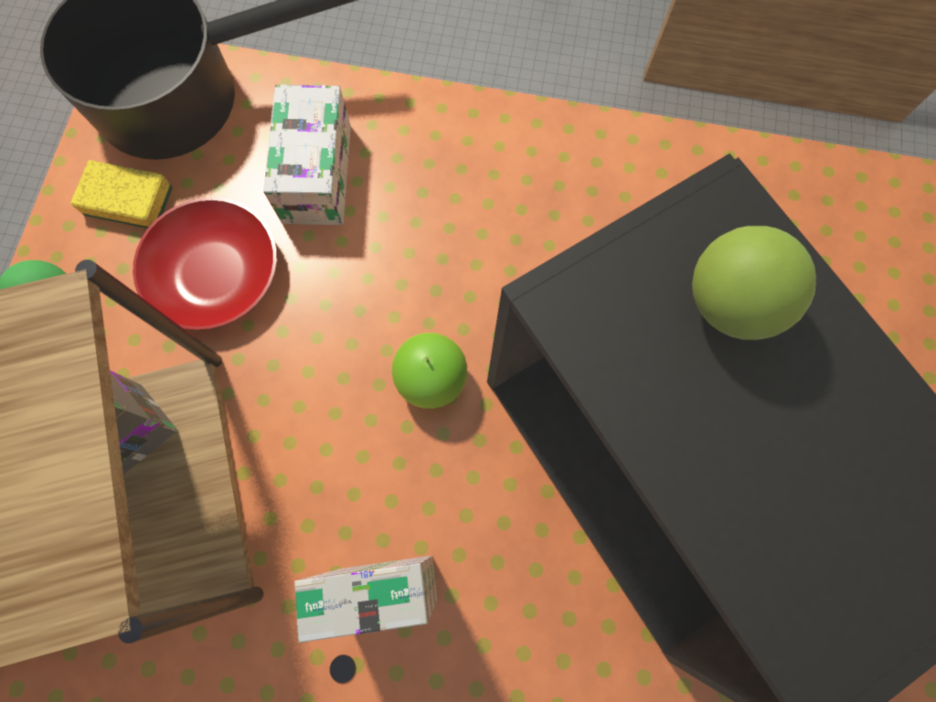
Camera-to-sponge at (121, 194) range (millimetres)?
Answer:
704mm
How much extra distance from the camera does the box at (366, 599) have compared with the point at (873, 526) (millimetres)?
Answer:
67mm
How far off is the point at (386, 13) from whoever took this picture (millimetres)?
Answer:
1859mm
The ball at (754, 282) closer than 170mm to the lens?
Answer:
Nope
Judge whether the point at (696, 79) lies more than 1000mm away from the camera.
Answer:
Yep
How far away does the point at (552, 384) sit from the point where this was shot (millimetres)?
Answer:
668mm
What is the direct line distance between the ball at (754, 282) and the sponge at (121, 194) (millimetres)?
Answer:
646mm
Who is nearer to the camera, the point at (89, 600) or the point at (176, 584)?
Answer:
The point at (89, 600)
